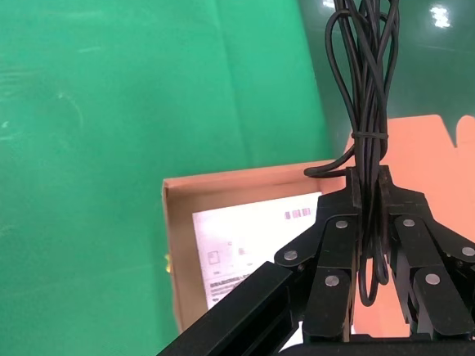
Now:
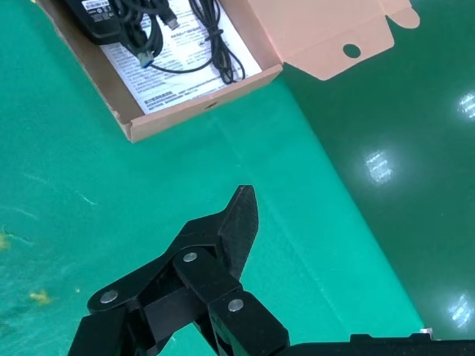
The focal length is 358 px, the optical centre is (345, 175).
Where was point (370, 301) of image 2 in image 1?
out of view
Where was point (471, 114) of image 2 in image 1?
out of view
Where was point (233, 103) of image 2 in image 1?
out of view
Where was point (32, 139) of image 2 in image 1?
out of view
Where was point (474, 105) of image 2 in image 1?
out of view
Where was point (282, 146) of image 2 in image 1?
out of view
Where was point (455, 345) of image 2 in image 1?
on the gripper
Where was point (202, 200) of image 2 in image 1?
out of view
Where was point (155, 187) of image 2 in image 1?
out of view
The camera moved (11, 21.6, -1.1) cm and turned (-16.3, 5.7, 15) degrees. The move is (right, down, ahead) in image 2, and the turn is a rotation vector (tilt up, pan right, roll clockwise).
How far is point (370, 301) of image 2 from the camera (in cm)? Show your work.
Same point in image 1: out of view, so can't triangulate
Depth by eye ~ 48.4 cm
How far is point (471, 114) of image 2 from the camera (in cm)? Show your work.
Same point in image 1: out of view, so can't triangulate
Depth by eye ~ 65.7 cm
